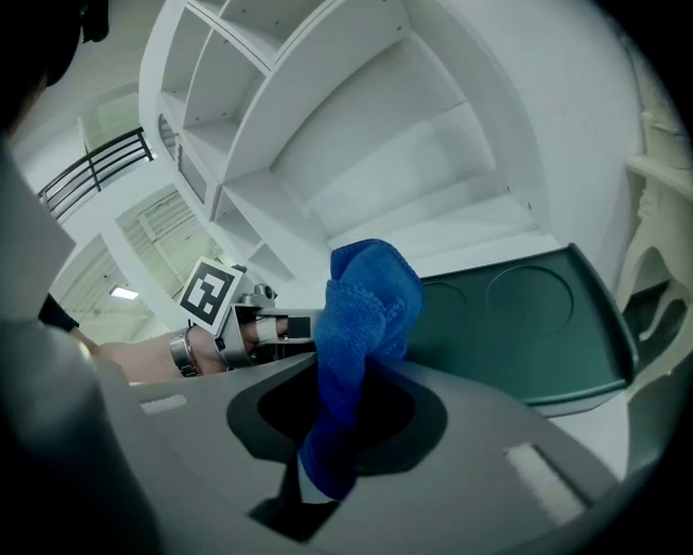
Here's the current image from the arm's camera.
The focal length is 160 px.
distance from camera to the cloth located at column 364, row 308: 88 millimetres
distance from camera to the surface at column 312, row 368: 85 millimetres
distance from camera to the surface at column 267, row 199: 583 millimetres
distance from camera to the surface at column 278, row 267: 826 millimetres
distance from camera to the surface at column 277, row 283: 841 millimetres
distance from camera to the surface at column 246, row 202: 518 millimetres
